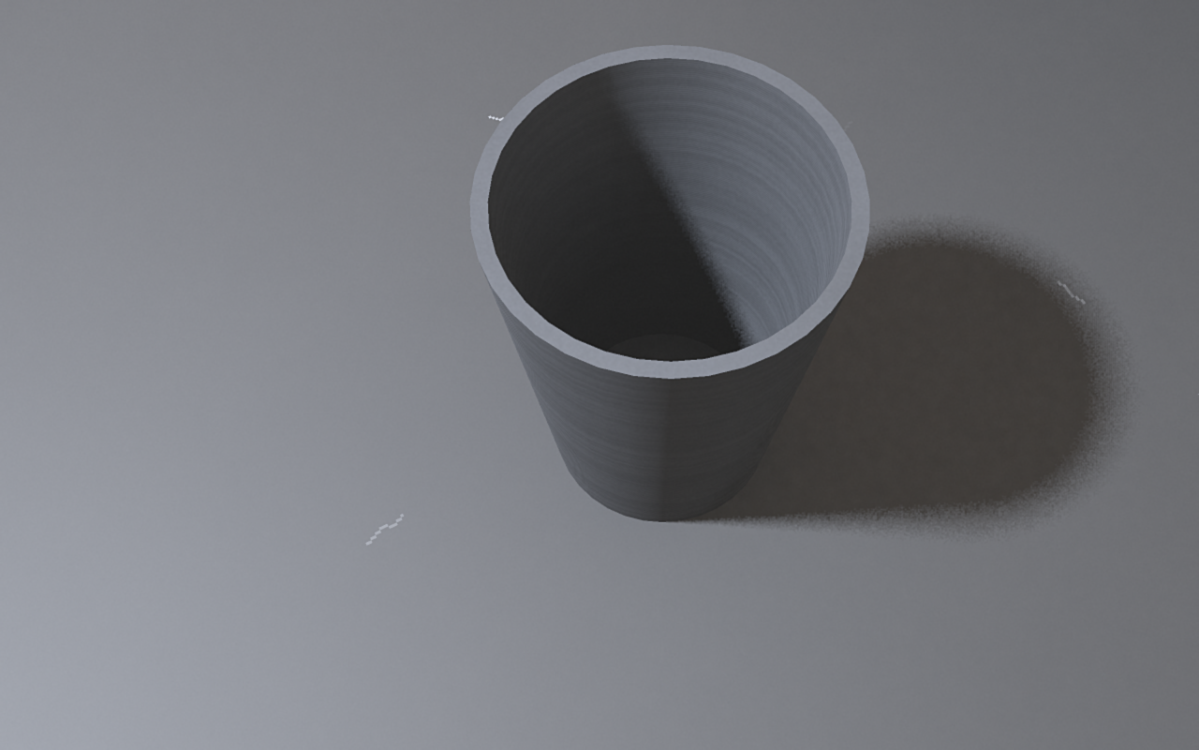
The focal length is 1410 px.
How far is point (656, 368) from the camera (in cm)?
22.1
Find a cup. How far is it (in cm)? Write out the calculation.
Pixel: (668, 263)
Endpoints: (554, 437), (747, 59)
Apparent span = sqrt((747 - 554)**2 + (437 - 59)**2) = 424 px
Actual span ~ 8.1 cm
Depth = focal length * actual span / apparent span = 1410 * 8.1 / 424 = 26.9 cm
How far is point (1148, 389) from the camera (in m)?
0.314
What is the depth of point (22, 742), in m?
0.284
